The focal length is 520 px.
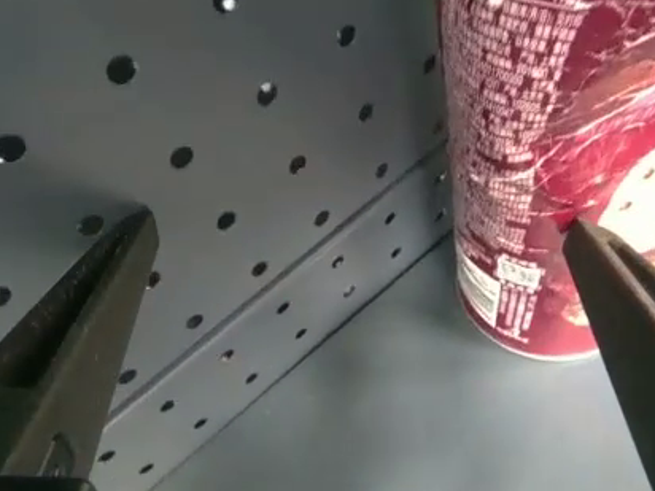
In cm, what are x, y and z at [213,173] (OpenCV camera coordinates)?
(-2.7, -1.7, 12.2)

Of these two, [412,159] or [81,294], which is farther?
[412,159]

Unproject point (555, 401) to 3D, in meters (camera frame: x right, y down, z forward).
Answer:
(0.077, 0.053, 0.173)

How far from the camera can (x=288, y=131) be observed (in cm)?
12.9

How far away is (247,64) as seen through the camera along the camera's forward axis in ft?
0.365

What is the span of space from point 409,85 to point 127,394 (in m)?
0.119

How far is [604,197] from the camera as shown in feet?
0.385

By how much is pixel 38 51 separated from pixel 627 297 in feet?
0.373

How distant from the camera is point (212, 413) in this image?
181 millimetres

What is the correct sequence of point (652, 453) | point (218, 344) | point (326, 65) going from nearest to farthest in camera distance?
point (652, 453)
point (326, 65)
point (218, 344)

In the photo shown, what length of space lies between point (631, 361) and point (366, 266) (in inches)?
4.05

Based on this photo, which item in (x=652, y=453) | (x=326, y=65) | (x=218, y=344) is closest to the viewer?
(x=652, y=453)

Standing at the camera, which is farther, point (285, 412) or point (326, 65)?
point (285, 412)

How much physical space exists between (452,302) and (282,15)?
12.9cm

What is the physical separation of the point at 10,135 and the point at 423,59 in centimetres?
10.4

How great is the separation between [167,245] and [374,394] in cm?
9.9

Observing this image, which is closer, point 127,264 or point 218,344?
point 127,264

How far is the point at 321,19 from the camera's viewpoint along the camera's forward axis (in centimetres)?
11.6

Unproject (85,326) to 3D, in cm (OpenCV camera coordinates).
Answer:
(-4.1, 1.4, 8.5)

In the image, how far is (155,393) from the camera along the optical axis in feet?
0.504

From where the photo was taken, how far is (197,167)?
0.118m

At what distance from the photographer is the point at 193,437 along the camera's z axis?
0.181 m

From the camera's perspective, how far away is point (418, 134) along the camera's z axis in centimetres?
16.4
